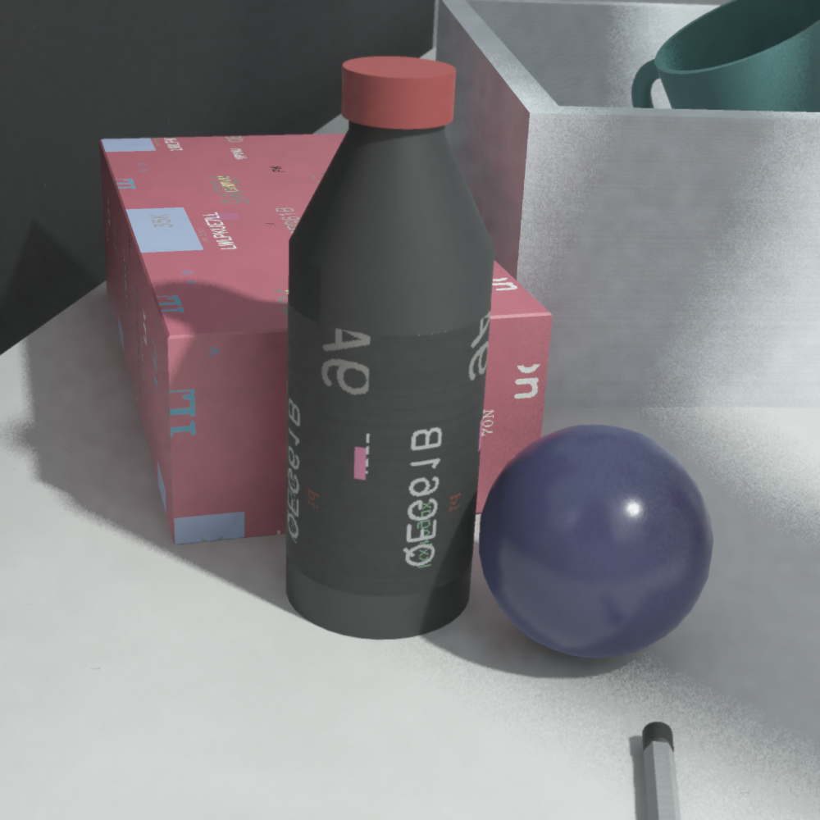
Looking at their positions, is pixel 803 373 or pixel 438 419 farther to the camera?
pixel 803 373

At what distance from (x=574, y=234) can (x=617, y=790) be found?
0.247m

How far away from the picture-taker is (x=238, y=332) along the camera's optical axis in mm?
424

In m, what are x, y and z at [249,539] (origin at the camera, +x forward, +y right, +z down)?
(0.455, -0.053, 0.043)

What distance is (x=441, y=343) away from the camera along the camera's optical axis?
14.57 inches

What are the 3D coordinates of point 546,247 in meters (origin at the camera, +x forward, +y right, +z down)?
(0.534, 0.053, -0.063)

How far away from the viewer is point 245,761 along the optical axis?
352mm

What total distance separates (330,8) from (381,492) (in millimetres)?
843

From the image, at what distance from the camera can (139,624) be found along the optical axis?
1.334ft

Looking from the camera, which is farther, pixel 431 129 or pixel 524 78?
pixel 524 78

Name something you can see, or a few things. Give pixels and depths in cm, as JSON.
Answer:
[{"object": "ball", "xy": [595, 541], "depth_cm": 36.4}]

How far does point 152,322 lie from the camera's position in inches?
18.06

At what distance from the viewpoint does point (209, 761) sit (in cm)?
35.2

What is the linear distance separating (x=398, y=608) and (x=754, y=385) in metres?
0.231

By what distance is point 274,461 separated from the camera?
44.6cm

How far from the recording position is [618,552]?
363 mm

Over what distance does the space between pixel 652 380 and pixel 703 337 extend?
1.06 inches

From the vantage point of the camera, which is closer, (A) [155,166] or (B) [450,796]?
(B) [450,796]
